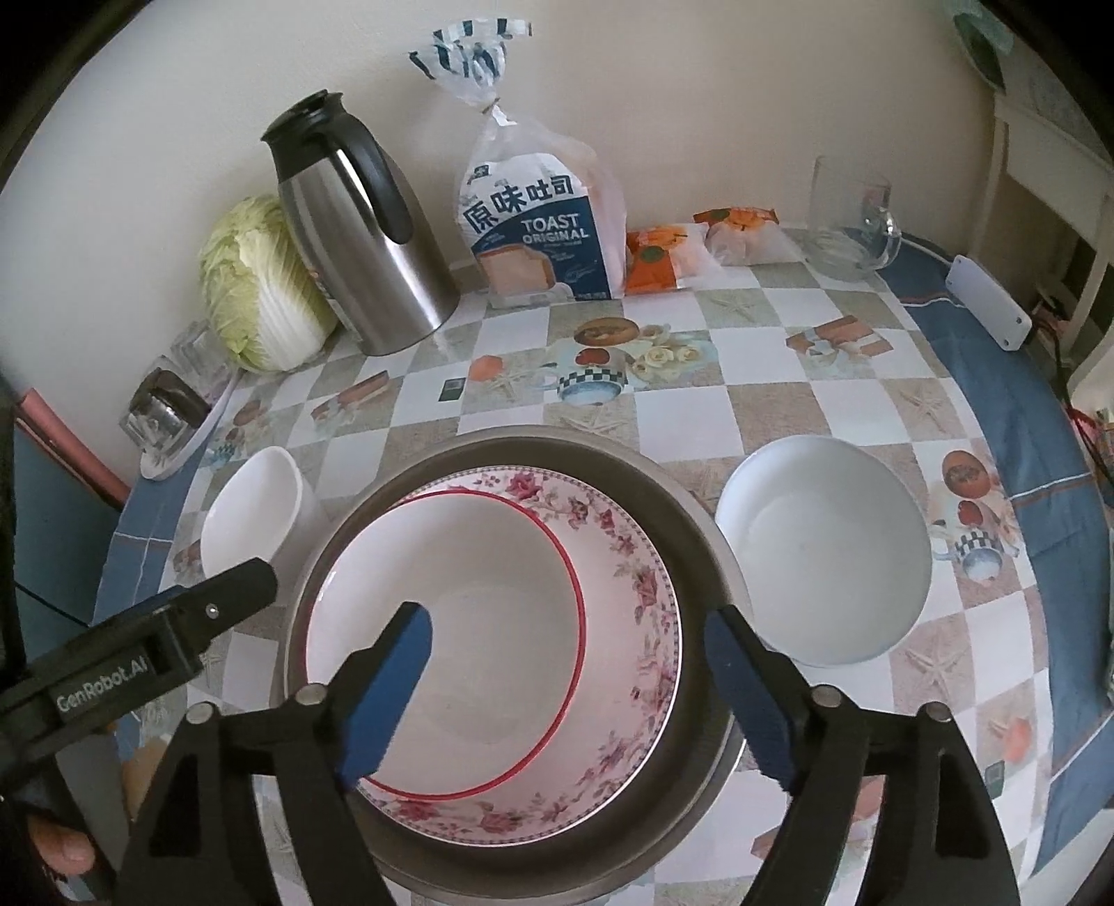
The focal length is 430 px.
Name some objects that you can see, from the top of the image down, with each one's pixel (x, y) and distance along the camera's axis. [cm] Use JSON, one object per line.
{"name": "bag of toast bread", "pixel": [537, 210], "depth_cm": 28.2}
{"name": "clear glass mug", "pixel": [852, 232], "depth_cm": 28.7}
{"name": "bag of toast bread", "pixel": [736, 235], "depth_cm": 33.2}
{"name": "orange snack packet", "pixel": [668, 257], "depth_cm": 32.5}
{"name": "plain white bowl", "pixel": [268, 511], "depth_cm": 29.3}
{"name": "plain white bowl", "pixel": [833, 551], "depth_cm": 19.0}
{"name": "white bowl with red rim", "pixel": [617, 714], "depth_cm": 16.1}
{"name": "large metal basin", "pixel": [700, 745], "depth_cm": 13.2}

